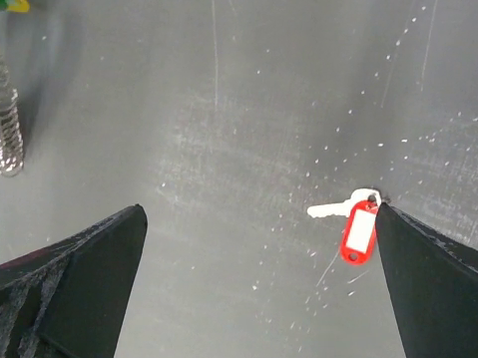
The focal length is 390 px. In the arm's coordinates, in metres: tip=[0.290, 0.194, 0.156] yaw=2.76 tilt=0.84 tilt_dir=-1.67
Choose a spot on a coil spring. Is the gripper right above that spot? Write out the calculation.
Coil spring: at (1, 150)
Where the gripper would land: (321, 174)
Error right in the image ≈ -0.286 m
Error up in the image ≈ 0.014 m
Image right, in the arm's axes = (cos(yaw), sin(yaw)) = (cos(2.76), sin(2.76)) = (-0.928, 0.372)
Image up, in the arm's axes = (-sin(yaw), cos(yaw)) = (-0.372, -0.928)
Move = error right × image right + error up × image up = -0.286 × (-0.928, 0.372) + 0.014 × (-0.372, -0.928) = (0.260, -0.119) m
New position = tip + move = (0.290, 0.194) + (0.260, -0.119) = (0.550, 0.075) m
Distance to move = √(0.260² + (-0.119)²) = 0.286 m
Lined up (within 0.02 m)? 0.286 ≥ 0.02, so no
